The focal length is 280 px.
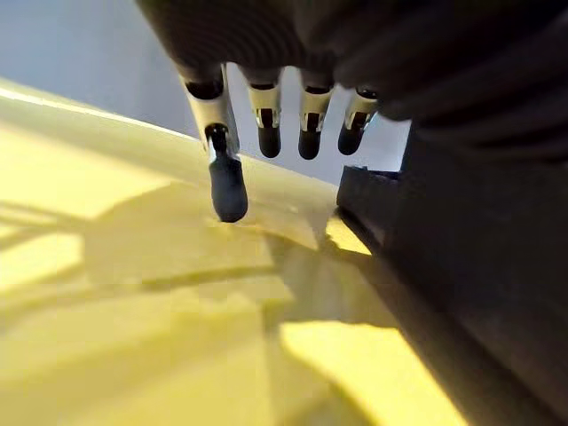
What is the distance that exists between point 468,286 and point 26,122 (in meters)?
0.249

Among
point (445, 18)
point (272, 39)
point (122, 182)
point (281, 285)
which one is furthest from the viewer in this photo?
point (122, 182)

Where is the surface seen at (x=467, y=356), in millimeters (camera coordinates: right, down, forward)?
(53, 38, 83)

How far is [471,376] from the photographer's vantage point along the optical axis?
7.5cm

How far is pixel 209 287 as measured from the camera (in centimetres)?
7.6

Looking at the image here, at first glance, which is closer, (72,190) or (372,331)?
(372,331)

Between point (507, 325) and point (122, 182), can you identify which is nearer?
point (507, 325)

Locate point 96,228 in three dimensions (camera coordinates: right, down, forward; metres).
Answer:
(-0.060, 0.000, 0.086)

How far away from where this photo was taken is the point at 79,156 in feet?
0.477

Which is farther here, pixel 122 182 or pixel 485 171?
pixel 122 182

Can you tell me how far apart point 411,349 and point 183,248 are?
0.246 ft

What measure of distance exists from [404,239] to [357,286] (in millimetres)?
25

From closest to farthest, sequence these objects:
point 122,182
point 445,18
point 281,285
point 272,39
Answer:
point 445,18, point 272,39, point 281,285, point 122,182

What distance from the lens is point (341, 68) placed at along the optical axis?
63mm

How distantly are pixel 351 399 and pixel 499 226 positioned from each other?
0.184 feet

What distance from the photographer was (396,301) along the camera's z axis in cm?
10.0

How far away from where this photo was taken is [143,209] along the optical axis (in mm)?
111

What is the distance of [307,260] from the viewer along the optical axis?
0.362 feet

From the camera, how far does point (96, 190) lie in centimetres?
11.2

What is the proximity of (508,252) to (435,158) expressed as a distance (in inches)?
1.40

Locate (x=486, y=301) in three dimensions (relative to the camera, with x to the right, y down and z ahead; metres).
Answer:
(0.054, 0.020, 0.076)

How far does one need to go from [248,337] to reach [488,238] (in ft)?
0.220

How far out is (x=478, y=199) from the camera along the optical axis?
7.3 centimetres
